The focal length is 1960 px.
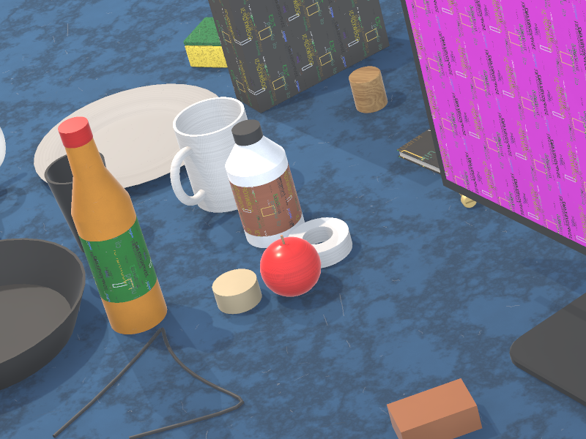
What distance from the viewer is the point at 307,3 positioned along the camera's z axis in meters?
2.27

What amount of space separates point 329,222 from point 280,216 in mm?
51

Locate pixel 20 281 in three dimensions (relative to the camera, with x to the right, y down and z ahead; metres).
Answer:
(-0.292, 0.066, 2.094)

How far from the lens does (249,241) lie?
2.06 metres

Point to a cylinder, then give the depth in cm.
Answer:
[368,89], 221.4 cm

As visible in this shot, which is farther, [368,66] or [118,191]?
[368,66]

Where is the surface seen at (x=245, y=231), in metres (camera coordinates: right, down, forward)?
(-0.050, 0.013, 2.054)

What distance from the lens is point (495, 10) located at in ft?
5.47

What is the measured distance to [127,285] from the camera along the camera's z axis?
1940mm

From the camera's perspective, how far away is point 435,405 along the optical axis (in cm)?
172.0

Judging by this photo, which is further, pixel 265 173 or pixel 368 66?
pixel 368 66

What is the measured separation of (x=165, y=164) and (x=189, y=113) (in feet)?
0.34

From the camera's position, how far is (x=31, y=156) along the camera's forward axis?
233.6 centimetres

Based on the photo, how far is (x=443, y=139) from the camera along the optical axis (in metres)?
1.85

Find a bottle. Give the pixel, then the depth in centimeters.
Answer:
(110, 236), 190.9 centimeters

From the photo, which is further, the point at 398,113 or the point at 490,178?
the point at 398,113

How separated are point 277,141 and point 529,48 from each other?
2.022 ft

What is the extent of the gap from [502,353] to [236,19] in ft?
2.00

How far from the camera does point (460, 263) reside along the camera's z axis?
1940 mm
